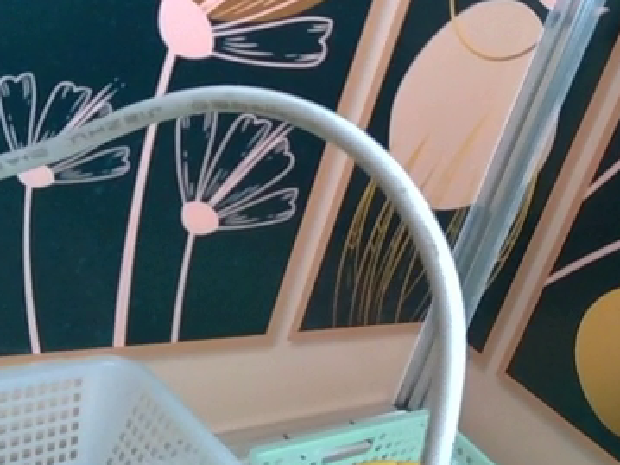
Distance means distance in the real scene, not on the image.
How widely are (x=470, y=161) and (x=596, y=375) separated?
0.29 metres

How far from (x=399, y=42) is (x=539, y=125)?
233 millimetres

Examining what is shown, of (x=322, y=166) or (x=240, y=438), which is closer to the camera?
(x=322, y=166)

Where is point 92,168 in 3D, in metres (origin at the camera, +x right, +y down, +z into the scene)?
(-0.170, -0.050, 0.563)

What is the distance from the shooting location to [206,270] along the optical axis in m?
0.67

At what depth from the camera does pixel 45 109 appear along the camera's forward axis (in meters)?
0.52

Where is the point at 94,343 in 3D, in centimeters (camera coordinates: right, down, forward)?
(-19.2, 10.0, 63.7)

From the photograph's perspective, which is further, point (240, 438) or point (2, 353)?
point (240, 438)

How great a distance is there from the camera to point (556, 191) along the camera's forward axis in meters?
0.79

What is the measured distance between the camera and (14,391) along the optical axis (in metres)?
0.59

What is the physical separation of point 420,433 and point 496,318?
7.63 inches

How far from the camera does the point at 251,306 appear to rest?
28.45 inches

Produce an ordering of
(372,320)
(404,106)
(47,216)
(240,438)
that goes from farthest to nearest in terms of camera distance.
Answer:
(372,320)
(240,438)
(404,106)
(47,216)

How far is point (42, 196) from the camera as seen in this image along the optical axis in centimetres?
55.1

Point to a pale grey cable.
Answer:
(442, 310)

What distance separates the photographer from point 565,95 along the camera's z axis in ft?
2.58

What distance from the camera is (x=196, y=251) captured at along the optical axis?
0.65 meters

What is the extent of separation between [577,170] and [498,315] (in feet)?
0.69
